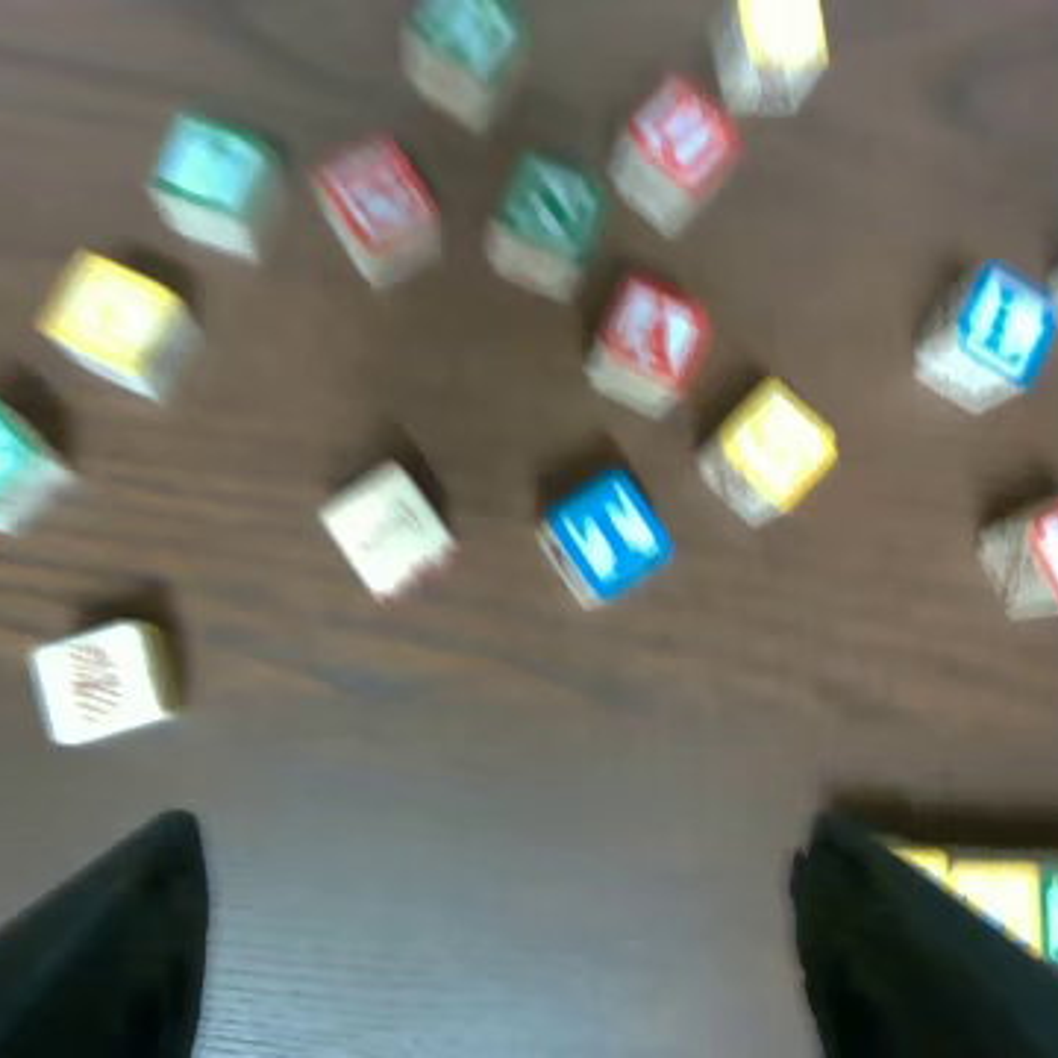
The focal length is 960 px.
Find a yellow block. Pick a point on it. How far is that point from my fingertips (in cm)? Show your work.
Where the fingertips would meet: pixel (484, 868), depth ~ 9.5 cm
Yellow block: pixel (777, 439), depth ~ 31.5 cm
Forward = object depth - fingertip depth = 31.5 - 9.5 = 22.0 cm
Right of the fingertips ~ 9.4 cm
Down from the fingertips ~ -6.4 cm
Distance = sqrt(forward**2 + right**2 + down**2) = sqrt(22.0**2 + 9.4**2 + (-6.4)**2) = 24.8 cm
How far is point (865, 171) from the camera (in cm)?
36.9
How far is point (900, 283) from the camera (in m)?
0.362
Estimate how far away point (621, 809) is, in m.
0.321
